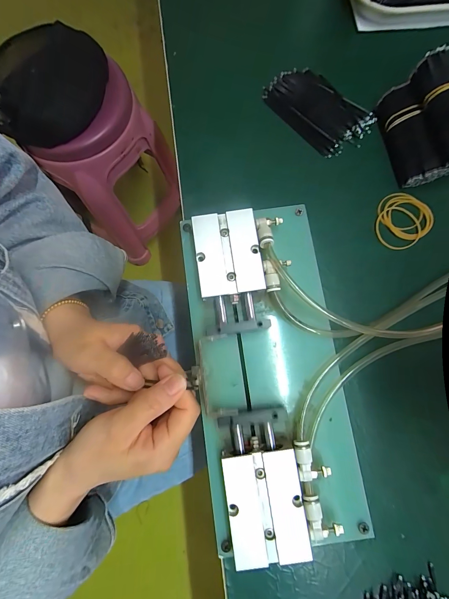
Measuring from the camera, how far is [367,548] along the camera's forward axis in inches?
8.67

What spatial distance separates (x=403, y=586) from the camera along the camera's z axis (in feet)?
0.692

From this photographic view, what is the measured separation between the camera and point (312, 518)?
0.659 feet

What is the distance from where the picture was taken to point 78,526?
22.7 cm

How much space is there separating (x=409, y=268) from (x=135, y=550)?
1144 mm

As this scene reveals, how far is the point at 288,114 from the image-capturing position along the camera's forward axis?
0.975ft

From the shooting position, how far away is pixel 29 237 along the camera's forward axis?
0.282m

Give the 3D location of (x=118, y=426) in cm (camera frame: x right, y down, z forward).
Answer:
(-7.4, 8.9, 19.3)

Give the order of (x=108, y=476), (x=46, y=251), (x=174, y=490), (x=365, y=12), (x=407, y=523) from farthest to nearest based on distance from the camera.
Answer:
(x=174, y=490) > (x=365, y=12) > (x=46, y=251) > (x=407, y=523) > (x=108, y=476)

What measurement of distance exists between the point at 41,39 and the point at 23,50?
0.044 metres

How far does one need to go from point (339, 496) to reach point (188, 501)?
88.1 centimetres

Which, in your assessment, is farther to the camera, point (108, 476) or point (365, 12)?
point (365, 12)

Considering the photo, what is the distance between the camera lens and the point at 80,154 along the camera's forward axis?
611 millimetres

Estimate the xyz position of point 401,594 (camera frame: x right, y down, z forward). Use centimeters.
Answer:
(13.4, 22.3, 20.8)

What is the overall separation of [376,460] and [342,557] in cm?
7.9

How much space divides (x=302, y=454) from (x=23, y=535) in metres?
0.217

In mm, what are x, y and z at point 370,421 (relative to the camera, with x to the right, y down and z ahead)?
(129, 108, 243)

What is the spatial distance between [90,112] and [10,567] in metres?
0.741

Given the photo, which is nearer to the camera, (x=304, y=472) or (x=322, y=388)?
(x=304, y=472)

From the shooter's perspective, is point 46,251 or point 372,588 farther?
point 46,251

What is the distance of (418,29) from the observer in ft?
1.086

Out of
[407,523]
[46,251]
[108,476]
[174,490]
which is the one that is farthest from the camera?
[174,490]

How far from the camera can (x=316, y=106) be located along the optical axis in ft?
0.964
